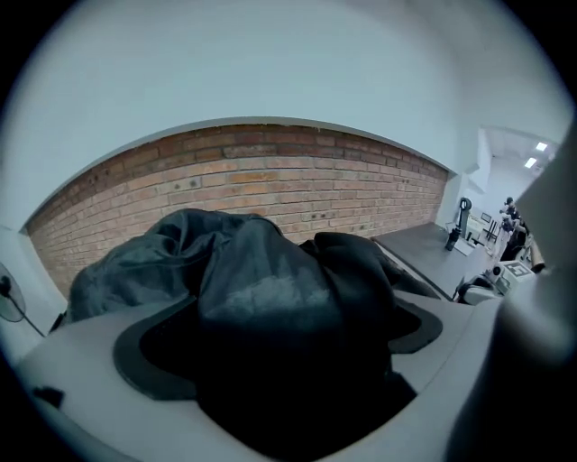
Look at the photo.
Point [349, 200] — depth?
Answer:
roughly 30.6 inches
Depth-wise, which is further back, point [386, 236] or point [256, 176]?
Answer:
point [386, 236]
Find the distance between point [275, 200] and the camera.
Answer:
roughly 26.0 inches
Roughly how much farther back than point [261, 106] is point [379, 132]?
Answer:
roughly 5.6 inches
Quick check: how far is point [261, 106] from point [256, 176]?
Answer:
roughly 11.4 inches
dist point [379, 132] to point [349, 200]?
Answer:
roughly 16.2 inches
